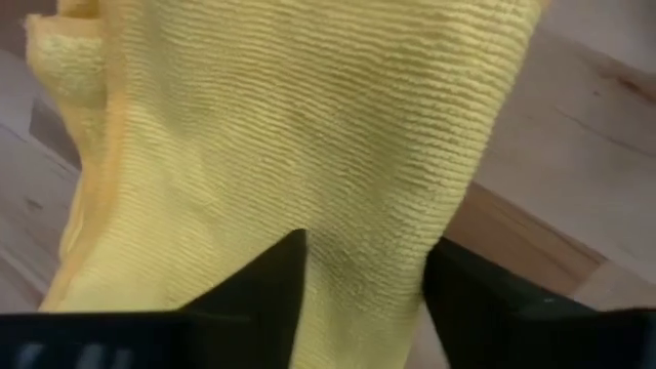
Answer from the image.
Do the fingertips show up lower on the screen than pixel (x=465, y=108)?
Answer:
Yes.
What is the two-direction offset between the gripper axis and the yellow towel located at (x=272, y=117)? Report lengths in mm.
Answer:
To line the gripper up with the yellow towel located at (x=272, y=117) in its own frame, it should move 30 mm left and 39 mm up.
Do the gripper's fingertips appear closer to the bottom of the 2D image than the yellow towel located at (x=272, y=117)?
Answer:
Yes.
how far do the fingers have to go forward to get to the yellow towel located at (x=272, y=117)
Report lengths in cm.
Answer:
Approx. 0.9 cm.
